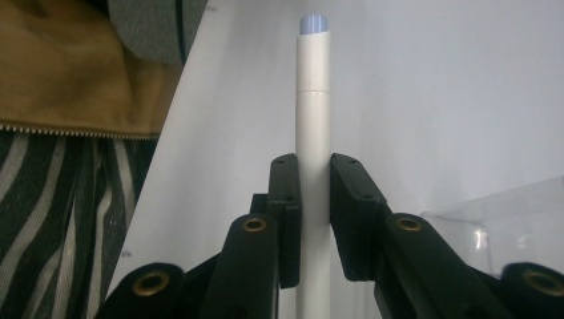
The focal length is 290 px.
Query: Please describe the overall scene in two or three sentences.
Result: A dark two-jawed gripper is positioned around a slender white pen-like object with a light blue end, above a plain pale surface. At the left, beyond the edge of the surface, there are brown, grey and striped fabrics. A clear, transparent object is partly visible at the right.
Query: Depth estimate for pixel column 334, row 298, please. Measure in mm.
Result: 184 mm
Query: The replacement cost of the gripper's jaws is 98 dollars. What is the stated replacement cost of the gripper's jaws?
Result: The stated replacement cost is 98 dollars.
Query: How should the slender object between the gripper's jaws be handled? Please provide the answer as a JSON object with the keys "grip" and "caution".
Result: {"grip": "Hold it by the sides of its barrel with light, even pressure.", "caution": "Avoid squeezing too hard or twisting it, as it could slip or be damaged."}
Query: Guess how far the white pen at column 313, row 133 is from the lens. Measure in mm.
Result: 86 mm
